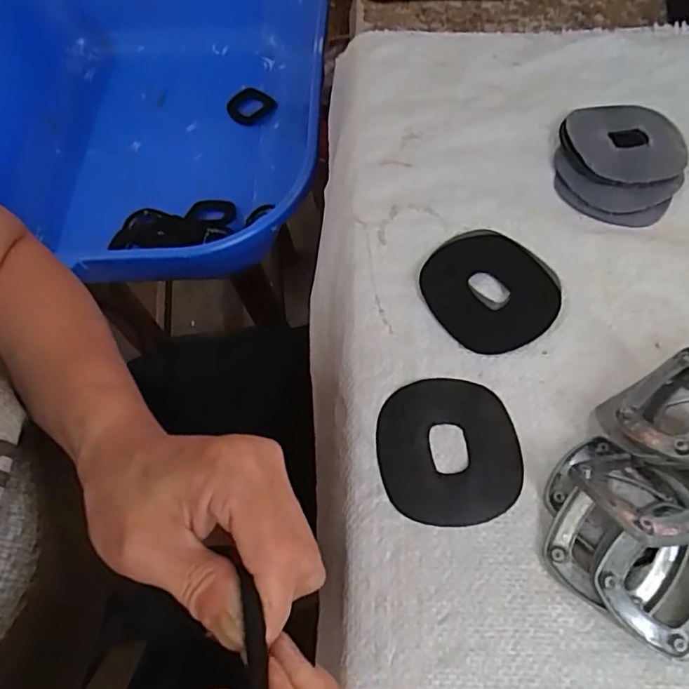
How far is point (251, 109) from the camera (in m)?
0.787
